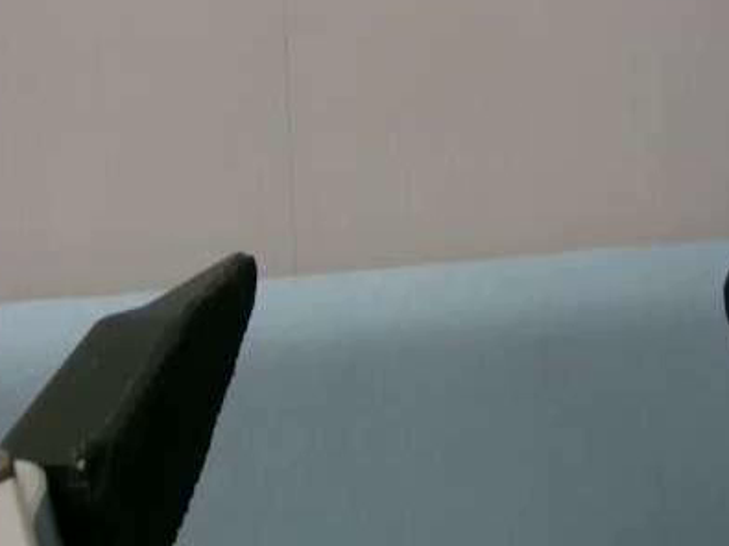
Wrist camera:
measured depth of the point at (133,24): 55.0 centimetres
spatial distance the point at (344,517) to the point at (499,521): 14.4 centimetres
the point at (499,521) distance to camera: 54.1 centimetres
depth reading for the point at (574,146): 65.0 centimetres
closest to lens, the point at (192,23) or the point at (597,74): the point at (192,23)
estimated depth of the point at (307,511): 51.2 centimetres
